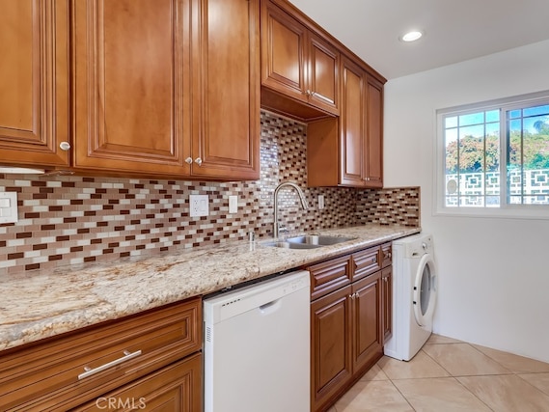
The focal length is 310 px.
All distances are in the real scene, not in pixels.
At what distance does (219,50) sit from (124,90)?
530 millimetres

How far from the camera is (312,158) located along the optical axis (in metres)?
2.53

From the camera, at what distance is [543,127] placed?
2314mm

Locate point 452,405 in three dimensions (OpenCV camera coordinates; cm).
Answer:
(102, 114, 177)

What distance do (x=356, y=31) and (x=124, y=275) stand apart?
2.05 m

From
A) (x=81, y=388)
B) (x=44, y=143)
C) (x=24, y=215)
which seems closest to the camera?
(x=81, y=388)

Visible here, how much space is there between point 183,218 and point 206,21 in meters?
0.95

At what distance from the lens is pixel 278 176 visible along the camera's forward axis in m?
2.30

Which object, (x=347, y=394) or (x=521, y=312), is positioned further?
(x=521, y=312)

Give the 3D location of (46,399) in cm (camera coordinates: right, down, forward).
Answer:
(-50, 43, 69)

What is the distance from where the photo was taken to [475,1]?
177 centimetres

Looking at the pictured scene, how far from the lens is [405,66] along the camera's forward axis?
2.65 meters

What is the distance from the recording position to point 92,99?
3.36 feet

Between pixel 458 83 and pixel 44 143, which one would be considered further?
pixel 458 83

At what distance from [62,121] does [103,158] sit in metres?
0.16

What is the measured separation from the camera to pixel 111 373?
80 centimetres

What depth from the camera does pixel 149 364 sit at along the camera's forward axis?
870 mm

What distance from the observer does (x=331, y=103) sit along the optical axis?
2.24 metres

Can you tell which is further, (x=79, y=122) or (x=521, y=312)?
(x=521, y=312)

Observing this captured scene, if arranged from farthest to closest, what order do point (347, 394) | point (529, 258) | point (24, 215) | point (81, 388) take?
point (529, 258)
point (347, 394)
point (24, 215)
point (81, 388)

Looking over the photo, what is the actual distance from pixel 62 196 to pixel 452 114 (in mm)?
2909

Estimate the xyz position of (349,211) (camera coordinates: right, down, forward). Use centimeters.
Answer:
(77, 6, 315)

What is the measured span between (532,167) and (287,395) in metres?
2.44
